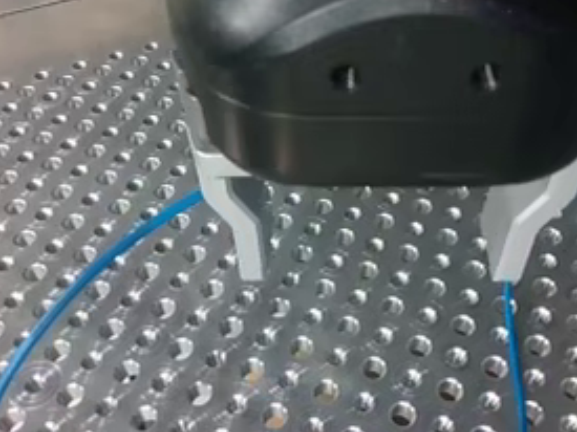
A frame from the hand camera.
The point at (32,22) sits 38.5 cm from the camera.
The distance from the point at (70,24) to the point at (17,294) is 18.9 cm.
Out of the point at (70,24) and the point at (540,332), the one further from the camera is the point at (70,24).
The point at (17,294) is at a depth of 26.0 cm.
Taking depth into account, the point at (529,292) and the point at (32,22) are 31.4 cm apart.
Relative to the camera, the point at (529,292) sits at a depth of 25.1 cm.
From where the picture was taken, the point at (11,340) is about 24.5 cm away.
